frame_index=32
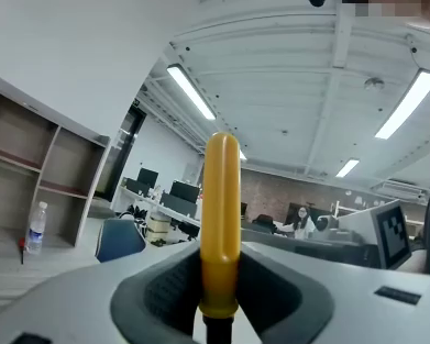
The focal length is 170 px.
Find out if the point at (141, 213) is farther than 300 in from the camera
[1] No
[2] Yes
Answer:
1
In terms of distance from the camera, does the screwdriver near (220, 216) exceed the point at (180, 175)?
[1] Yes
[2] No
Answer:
2
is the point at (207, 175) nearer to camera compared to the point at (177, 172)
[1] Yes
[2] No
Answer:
1
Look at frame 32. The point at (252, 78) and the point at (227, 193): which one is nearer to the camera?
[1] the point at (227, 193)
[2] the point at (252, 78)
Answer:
1
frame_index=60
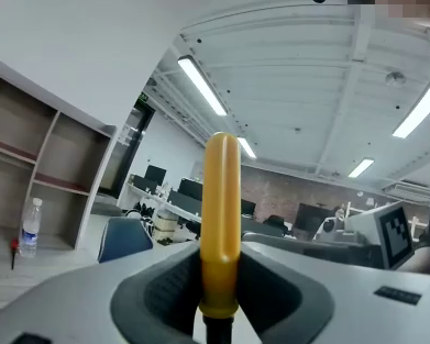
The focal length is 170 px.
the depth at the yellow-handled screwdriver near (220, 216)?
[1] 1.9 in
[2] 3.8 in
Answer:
2
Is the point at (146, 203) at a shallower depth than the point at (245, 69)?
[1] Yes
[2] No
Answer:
2
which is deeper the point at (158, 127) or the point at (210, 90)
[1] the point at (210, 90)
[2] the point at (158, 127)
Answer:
2
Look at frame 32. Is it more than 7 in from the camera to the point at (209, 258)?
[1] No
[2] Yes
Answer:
1
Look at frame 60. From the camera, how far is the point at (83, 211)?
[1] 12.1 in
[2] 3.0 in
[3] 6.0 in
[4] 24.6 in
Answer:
4
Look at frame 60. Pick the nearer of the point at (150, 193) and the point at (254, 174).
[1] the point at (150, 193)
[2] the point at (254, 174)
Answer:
1
